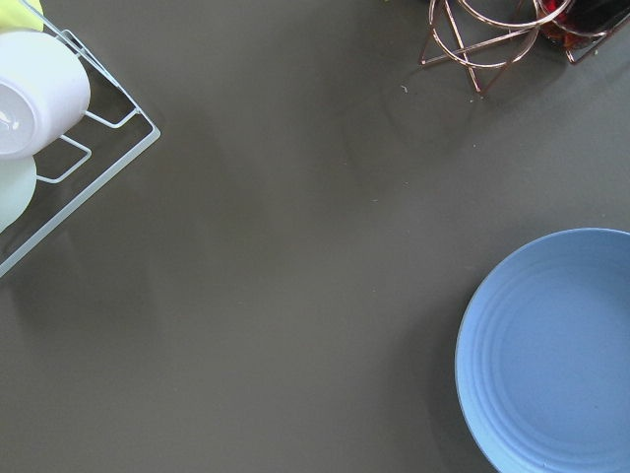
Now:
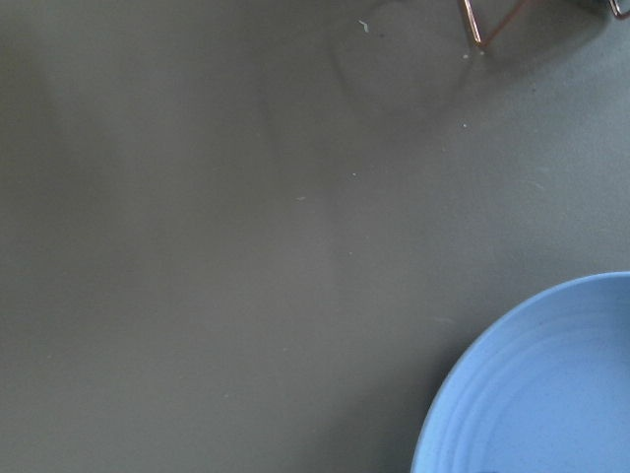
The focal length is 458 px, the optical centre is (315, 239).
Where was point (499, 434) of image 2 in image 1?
[510, 335]
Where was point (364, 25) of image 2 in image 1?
[404, 88]
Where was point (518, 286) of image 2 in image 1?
[516, 243]
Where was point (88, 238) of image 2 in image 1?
[251, 235]
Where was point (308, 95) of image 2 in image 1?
[374, 136]
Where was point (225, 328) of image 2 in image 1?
[336, 282]
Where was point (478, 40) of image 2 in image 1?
[479, 90]
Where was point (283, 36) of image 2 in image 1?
[355, 101]
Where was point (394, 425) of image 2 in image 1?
[443, 333]
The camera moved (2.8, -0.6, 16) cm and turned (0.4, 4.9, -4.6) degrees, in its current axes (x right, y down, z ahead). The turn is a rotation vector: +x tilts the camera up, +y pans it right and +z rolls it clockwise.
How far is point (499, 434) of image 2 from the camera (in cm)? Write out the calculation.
Same point in image 1: (510, 335)
Lens distortion: small
Without the rotation = (510, 335) rotated by (-0.4, -4.9, 4.6) degrees = (457, 349)
Shift in y = 349 - 434 = -85 px
Pixels from centre = 349 - 239 = 110 px
Depth = (focal length * move down - pixels from centre * move ahead) / shift = (458 * (-0.6) - 110 * 16) / (-85) = (-274.8 - 1760) / (-85) = -2034.8 / (-85) = 23.9 cm
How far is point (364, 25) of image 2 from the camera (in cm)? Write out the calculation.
Same point in image 1: (404, 88)
Lens distortion: small
Without the rotation = (404, 88) rotated by (-0.4, -4.9, 4.6) degrees = (375, 100)
Shift in y = 100 - 25 = 75 px
Pixels from centre = 100 - 239 = -139 px
Depth = (focal length * move down - pixels from centre * move ahead) / shift = (458 * (-0.6) - (-139) * 16) / 75 = (-274.8 - (-2224)) / 75 = 1949.2 / 75 = 26.0 cm
